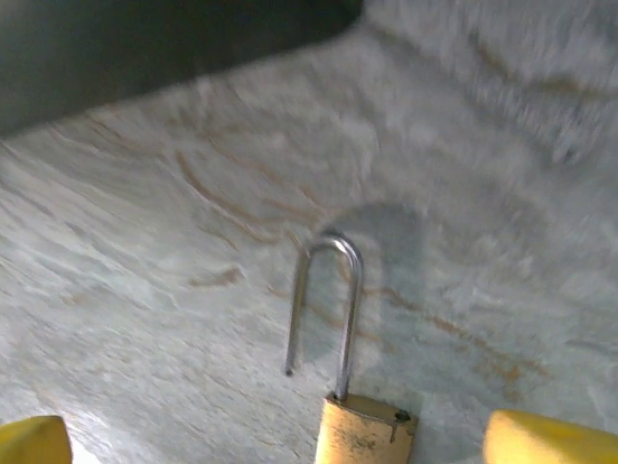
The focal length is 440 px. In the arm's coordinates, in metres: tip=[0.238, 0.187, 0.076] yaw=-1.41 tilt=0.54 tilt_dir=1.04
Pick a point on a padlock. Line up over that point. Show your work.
Padlock: pixel (365, 439)
Where the gripper would land: (355, 352)
Offset right in the picture ≈ 0.007 m
Offset up in the picture ≈ -0.023 m
Picture right, in the arm's axes = (cos(yaw), sin(yaw)) = (cos(-1.41), sin(-1.41)) = (0.160, -0.987)
Picture up, in the arm's axes = (-sin(yaw), cos(yaw)) = (0.987, 0.160)
Move = offset right · picture right + offset up · picture up = 0.007 · (0.160, -0.987) + (-0.023) · (0.987, 0.160) = (-0.022, -0.011) m
New position = tip + move = (0.238, 0.187) + (-0.022, -0.011) = (0.216, 0.176) m
Distance to move = √((-0.022)² + (-0.011)²) = 0.025 m
Lined up before moving (within 0.02 m)? 0.025 ≥ 0.02, so no
